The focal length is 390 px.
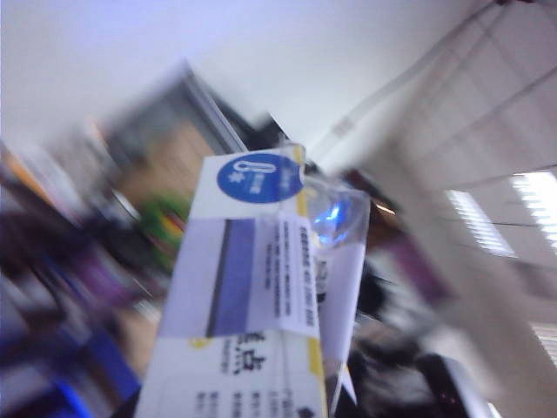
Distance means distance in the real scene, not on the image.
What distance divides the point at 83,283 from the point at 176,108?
553 mm

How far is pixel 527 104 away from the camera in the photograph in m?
2.254

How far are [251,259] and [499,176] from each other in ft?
10.731

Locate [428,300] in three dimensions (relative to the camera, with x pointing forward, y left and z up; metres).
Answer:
(4.062, -1.460, -0.931)

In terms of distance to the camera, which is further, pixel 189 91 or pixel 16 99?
pixel 189 91

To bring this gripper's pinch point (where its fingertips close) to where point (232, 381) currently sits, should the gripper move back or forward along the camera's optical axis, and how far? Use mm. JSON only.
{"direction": "back", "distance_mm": 21}

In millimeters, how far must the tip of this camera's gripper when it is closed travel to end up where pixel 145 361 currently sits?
644

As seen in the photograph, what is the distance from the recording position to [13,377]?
0.506 meters

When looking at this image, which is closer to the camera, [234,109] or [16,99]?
[16,99]

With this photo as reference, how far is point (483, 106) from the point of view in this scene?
102.99 inches

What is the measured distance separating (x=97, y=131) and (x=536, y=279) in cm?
357.0

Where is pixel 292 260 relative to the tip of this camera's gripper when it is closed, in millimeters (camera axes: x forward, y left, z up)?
(3, -11, 25)

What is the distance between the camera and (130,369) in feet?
2.068

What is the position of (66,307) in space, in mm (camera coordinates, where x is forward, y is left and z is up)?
(617, 341, -152)

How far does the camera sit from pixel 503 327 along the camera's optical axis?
391.5 centimetres

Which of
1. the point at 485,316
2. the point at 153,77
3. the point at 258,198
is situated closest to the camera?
the point at 258,198

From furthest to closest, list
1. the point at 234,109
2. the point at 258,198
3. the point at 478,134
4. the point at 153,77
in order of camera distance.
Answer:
the point at 478,134 > the point at 234,109 > the point at 153,77 > the point at 258,198

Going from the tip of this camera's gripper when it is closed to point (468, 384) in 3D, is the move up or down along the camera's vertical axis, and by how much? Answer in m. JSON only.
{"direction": "down", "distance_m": 0.084}

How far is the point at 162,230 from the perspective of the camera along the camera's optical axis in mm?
854

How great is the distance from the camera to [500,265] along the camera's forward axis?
3.744 metres

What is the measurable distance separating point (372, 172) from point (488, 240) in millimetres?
1370

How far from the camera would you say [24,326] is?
53.4 centimetres

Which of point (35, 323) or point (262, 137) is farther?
point (262, 137)

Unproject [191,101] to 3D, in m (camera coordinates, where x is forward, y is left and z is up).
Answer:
(1.062, 0.255, 0.291)

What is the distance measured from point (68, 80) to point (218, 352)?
2.587 feet

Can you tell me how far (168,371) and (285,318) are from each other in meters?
0.025

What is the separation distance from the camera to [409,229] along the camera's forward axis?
4258 millimetres
